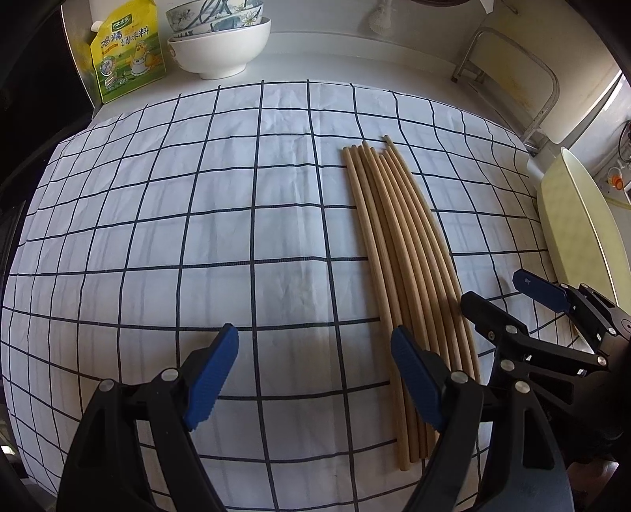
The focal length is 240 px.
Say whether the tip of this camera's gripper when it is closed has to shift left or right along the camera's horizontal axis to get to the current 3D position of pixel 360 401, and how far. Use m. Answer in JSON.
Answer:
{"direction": "right", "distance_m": 0.026}

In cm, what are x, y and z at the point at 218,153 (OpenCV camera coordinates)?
(-7.7, -9.0, 17.0)

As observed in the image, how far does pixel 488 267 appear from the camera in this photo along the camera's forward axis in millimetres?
159

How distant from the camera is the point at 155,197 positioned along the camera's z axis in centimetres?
15.0

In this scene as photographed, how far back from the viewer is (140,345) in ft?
0.368

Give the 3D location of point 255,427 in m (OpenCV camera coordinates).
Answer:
(-0.032, 0.087, 0.105)

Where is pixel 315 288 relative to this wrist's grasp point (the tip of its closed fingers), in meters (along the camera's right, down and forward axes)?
(0.001, -0.021, 0.007)

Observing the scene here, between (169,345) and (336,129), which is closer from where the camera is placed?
(169,345)

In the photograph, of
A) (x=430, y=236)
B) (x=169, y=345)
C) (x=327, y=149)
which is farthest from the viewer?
(x=327, y=149)

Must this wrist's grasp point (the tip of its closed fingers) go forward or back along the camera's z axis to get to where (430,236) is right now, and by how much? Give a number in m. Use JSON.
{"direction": "forward", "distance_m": 0.025}

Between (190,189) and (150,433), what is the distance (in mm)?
169

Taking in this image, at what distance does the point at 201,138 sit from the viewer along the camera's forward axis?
17.5cm

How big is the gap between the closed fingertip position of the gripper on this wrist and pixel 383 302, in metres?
0.043

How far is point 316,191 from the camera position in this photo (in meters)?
0.164

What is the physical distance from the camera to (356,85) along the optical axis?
204 mm

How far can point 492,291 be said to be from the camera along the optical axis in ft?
0.497

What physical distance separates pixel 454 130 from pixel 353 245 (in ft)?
0.697

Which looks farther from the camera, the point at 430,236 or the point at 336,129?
the point at 336,129

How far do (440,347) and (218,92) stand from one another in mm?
293

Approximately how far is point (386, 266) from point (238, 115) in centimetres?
18.4

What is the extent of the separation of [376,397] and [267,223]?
0.124 m

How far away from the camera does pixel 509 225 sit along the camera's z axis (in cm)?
18.0

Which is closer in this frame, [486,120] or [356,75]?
[486,120]

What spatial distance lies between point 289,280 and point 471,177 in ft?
0.683

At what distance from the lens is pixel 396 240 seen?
0.147 metres

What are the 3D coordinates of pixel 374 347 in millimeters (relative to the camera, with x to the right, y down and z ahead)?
(34, 48, 129)

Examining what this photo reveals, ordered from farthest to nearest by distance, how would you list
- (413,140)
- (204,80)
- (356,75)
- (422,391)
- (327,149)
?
(356,75) > (204,80) > (413,140) > (327,149) > (422,391)
